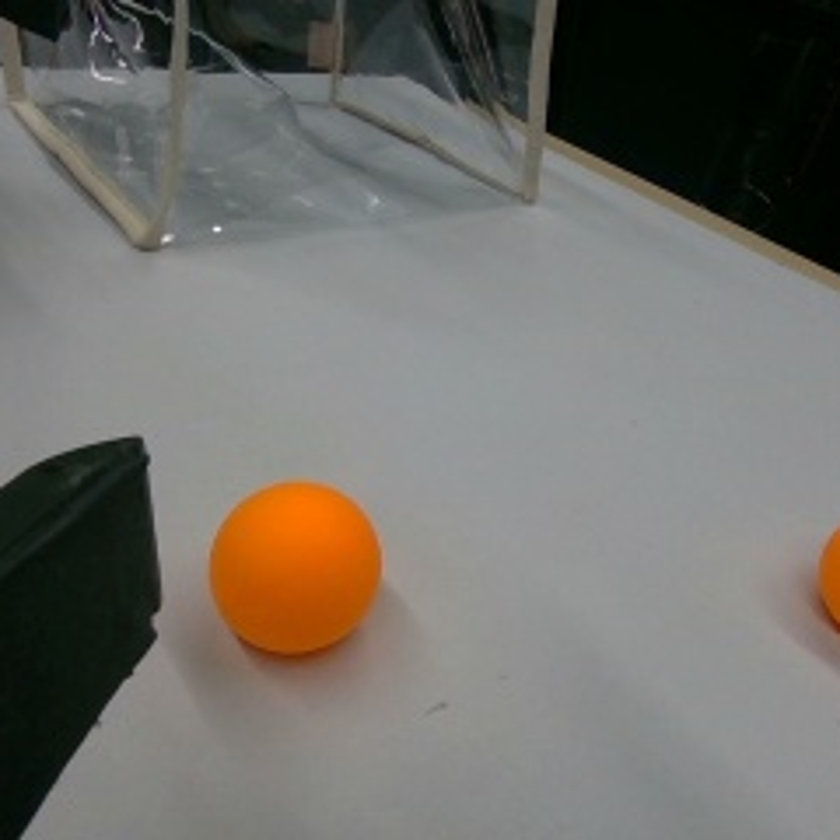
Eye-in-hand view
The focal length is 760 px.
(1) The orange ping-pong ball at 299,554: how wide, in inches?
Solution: I'd estimate 1.5 inches.
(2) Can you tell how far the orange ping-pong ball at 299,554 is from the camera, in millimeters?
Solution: Roughly 166 millimeters.
